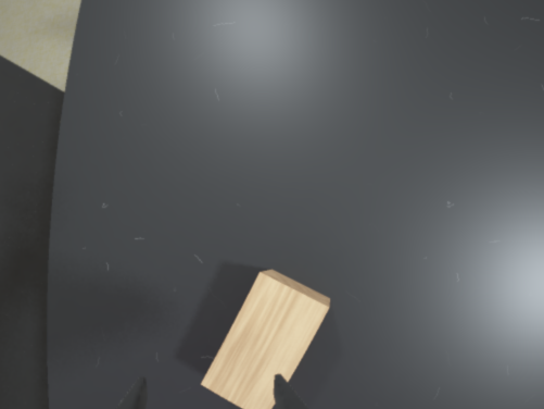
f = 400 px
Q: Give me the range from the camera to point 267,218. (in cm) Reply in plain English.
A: Roughly 26.9 cm from the viewpoint.
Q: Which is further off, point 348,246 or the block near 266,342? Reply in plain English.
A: It would be point 348,246.
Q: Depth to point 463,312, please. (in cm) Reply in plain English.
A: I'd say 24.0 cm.
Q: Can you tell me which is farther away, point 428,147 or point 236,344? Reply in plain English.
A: Point 428,147 lies farther out.
